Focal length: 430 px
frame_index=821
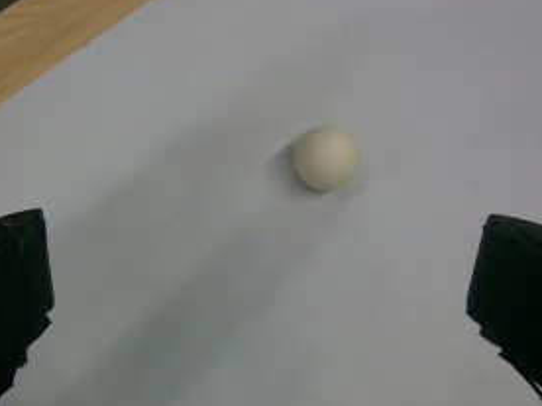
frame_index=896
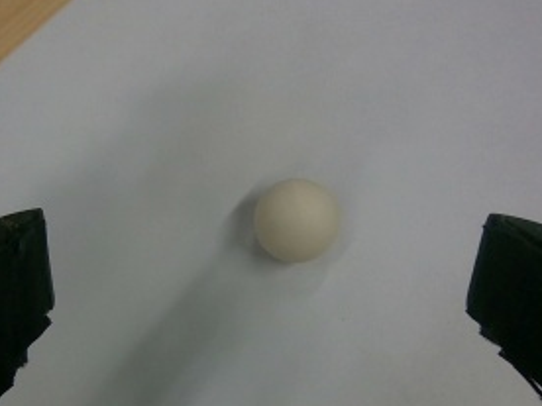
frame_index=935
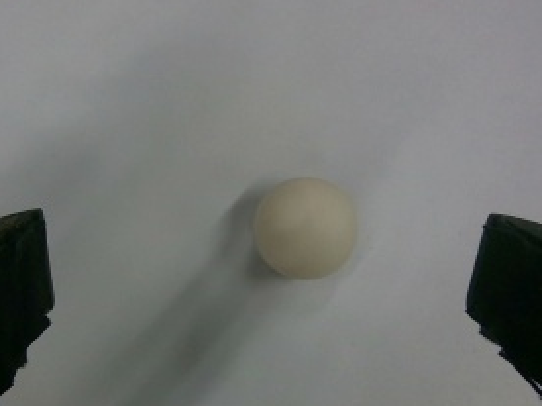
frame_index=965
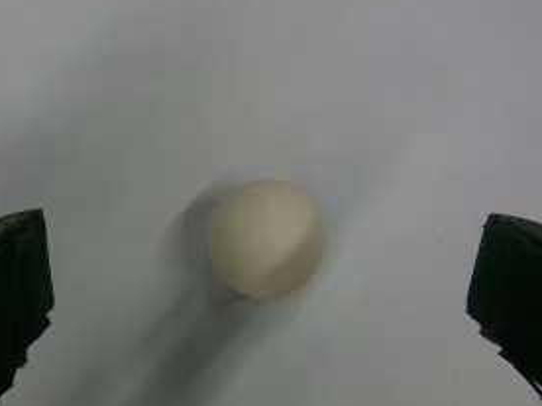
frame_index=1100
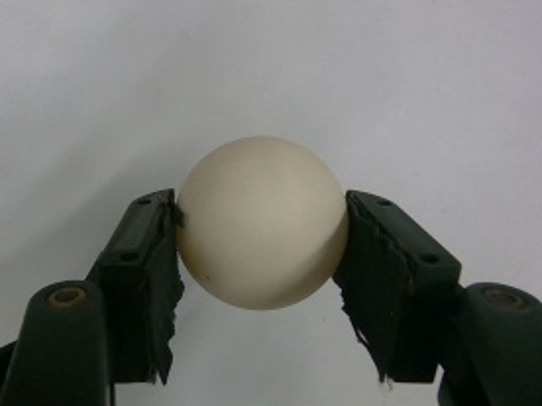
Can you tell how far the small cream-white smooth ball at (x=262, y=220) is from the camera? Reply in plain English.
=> Looks like 78 millimeters.
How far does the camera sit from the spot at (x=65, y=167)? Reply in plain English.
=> It's 163 millimeters away.
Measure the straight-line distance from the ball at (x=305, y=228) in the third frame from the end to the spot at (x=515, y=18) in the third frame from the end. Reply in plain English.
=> Looks like 168 millimeters.
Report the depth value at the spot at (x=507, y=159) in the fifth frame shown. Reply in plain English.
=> The camera is 198 millimeters from the spot at (x=507, y=159) in the fifth frame shown.
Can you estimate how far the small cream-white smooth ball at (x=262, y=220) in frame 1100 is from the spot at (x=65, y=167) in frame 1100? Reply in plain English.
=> Approximately 119 millimeters.
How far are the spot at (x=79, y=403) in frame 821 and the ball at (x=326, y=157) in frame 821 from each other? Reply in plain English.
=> Around 195 millimeters, point to point.
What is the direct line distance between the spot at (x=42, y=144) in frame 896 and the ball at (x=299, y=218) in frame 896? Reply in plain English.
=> Looks like 148 millimeters.
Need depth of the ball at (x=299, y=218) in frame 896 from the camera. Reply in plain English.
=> About 188 millimeters from the camera.
